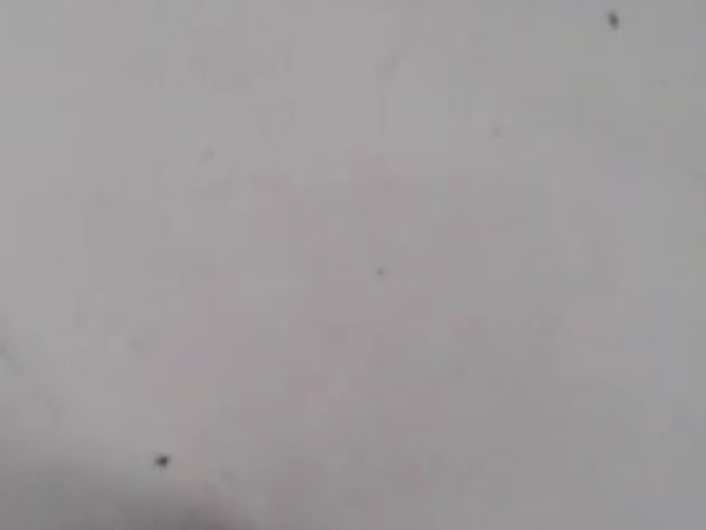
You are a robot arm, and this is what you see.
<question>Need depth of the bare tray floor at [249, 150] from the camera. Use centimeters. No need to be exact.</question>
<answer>I'd say 13 cm.</answer>
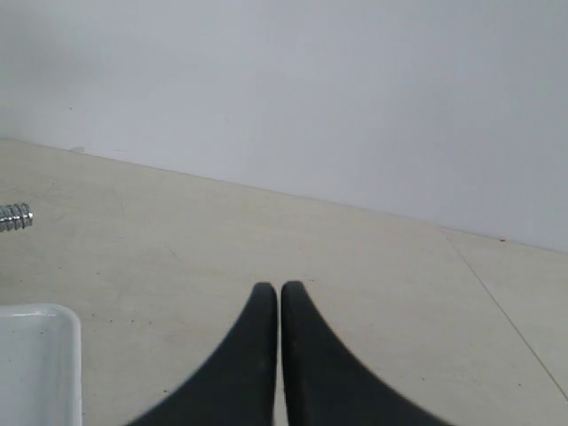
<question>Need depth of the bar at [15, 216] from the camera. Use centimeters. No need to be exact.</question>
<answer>I'd say 40 cm.</answer>
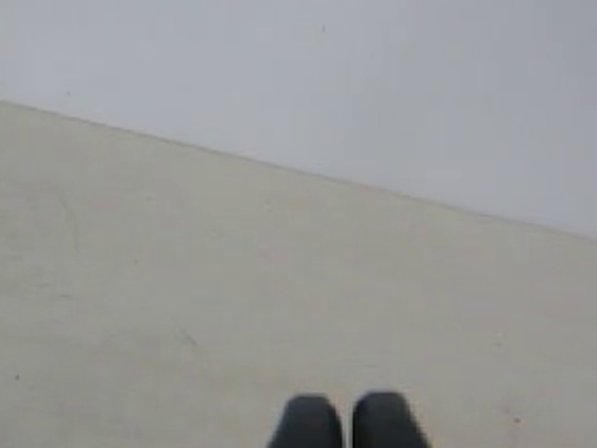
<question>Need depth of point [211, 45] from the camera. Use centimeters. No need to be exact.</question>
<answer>I'd say 67 cm.</answer>
